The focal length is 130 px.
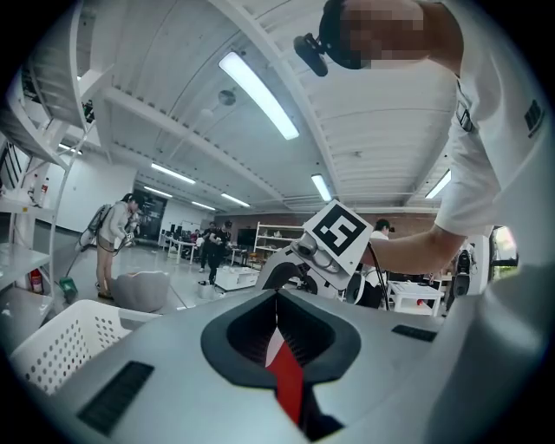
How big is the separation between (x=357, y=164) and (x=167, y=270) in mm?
5277

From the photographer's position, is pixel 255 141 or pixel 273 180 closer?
pixel 255 141

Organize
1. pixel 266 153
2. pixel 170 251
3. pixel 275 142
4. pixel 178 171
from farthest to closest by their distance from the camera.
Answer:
pixel 170 251 > pixel 178 171 > pixel 266 153 > pixel 275 142

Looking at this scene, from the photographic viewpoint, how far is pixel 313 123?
1.473m

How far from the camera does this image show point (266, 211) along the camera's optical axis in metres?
5.359

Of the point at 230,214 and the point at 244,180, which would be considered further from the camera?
the point at 230,214

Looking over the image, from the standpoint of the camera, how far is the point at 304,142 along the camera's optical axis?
6.953ft

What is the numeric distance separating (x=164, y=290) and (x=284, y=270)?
7.325 ft

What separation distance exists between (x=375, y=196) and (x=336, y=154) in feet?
7.291

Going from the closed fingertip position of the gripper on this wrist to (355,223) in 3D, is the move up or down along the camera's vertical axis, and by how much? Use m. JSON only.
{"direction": "up", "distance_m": 0.054}

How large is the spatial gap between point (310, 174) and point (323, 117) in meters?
1.644

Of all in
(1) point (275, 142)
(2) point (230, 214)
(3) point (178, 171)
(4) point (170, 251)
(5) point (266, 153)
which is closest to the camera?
(1) point (275, 142)

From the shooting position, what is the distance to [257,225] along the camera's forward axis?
550.0 centimetres

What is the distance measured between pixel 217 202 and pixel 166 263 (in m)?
3.163

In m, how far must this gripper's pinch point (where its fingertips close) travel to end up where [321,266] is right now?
0.084

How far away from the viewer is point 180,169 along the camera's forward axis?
3.402 metres

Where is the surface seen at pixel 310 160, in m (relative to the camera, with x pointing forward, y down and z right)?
(2.605, -1.352, 0.732)

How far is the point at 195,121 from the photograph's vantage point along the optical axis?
5.753 feet

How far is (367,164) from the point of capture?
2283 mm

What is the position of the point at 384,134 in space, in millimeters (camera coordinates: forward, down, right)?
(1487, -1409, 1702)

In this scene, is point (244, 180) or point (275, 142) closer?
point (275, 142)

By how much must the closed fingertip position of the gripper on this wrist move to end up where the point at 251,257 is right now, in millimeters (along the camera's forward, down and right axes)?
(4776, 1250, -950)

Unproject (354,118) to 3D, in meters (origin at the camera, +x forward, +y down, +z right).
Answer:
(1.411, -1.507, 1.104)

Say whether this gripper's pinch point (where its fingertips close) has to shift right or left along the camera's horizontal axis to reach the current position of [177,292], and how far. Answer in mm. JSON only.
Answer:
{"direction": "left", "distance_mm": 1923}

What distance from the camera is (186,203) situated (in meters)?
4.934

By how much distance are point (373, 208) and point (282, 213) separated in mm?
3248

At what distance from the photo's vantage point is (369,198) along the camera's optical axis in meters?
3.566
